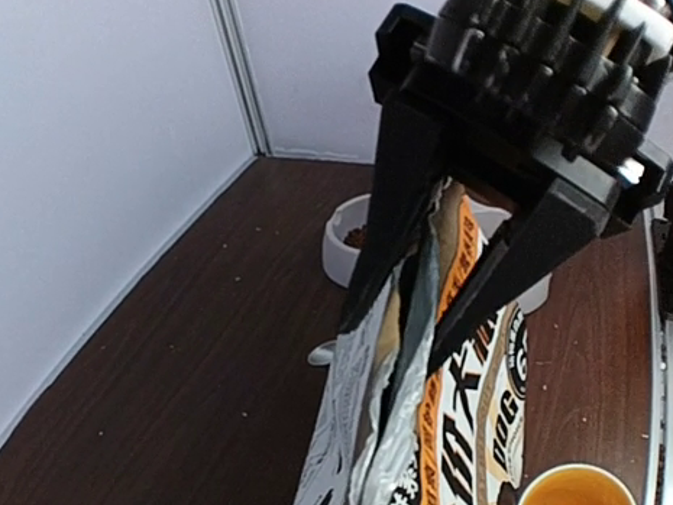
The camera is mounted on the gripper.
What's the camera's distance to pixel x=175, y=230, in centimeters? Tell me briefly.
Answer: Pixel x=175, y=230 lies at roughly 80.1 centimeters from the camera.
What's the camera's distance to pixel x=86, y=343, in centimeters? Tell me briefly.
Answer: Pixel x=86, y=343 lies at roughly 61.5 centimeters from the camera.
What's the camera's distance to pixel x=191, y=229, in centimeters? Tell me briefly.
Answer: Pixel x=191, y=229 lies at roughly 79.5 centimeters from the camera.
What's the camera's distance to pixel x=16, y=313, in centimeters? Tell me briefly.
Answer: Pixel x=16, y=313 lies at roughly 53.9 centimeters from the camera.
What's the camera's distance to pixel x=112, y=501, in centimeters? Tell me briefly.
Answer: Pixel x=112, y=501 lies at roughly 42.2 centimeters from the camera.
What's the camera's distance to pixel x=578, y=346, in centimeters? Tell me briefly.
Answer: Pixel x=578, y=346 lies at roughly 49.8 centimeters from the camera.
